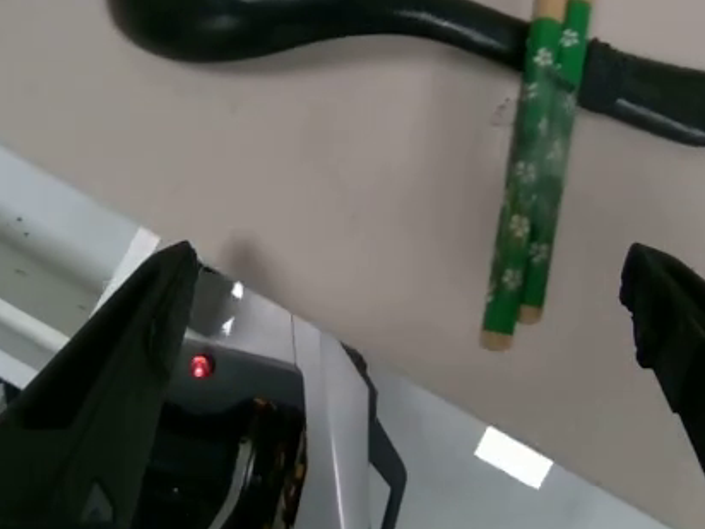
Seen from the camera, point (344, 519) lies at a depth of 0.706 m.
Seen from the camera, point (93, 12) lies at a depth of 0.155 m.
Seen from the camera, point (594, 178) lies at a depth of 0.159 m.
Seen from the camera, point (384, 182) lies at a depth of 0.158 m.
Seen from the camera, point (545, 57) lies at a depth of 0.133 m.
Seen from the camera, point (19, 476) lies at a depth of 0.067 m.
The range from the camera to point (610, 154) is 0.159 m.
